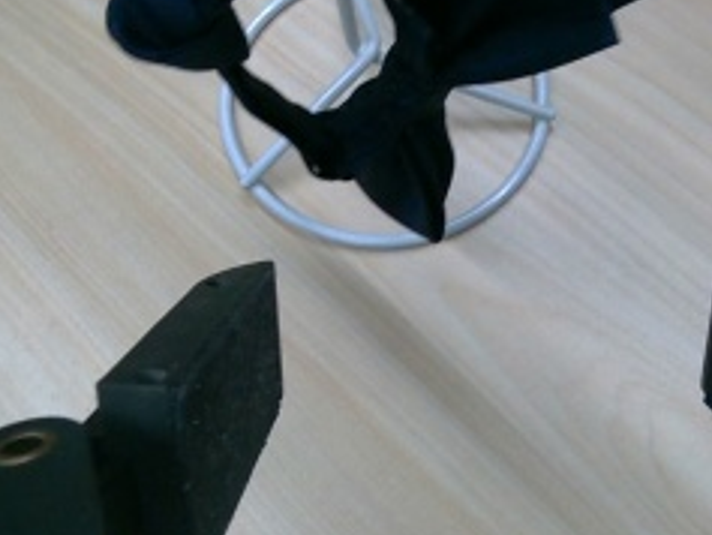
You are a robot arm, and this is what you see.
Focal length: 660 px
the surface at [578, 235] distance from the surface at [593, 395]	0.061 metres
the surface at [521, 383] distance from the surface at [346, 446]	0.065 metres
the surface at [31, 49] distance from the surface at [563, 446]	0.278 metres
